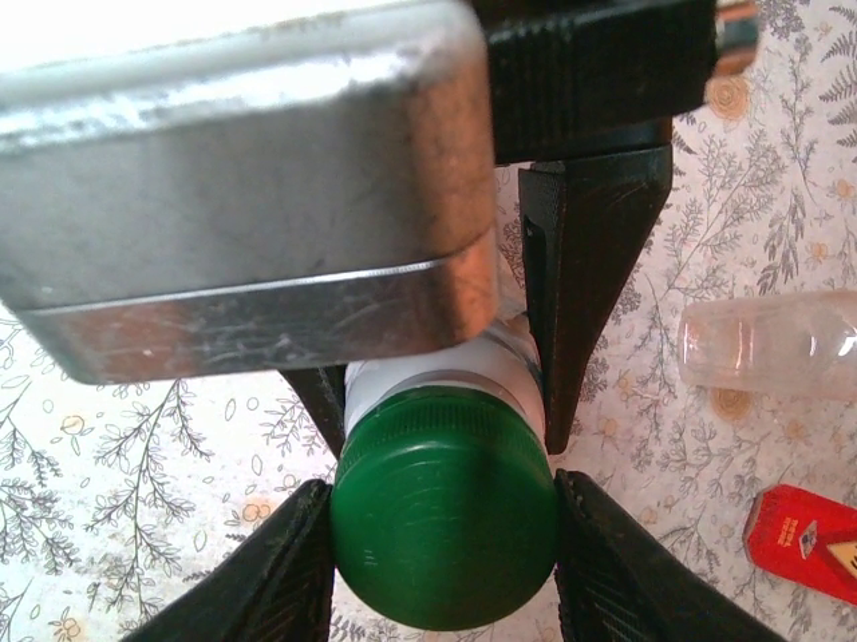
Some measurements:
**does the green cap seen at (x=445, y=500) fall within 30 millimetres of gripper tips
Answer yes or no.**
yes

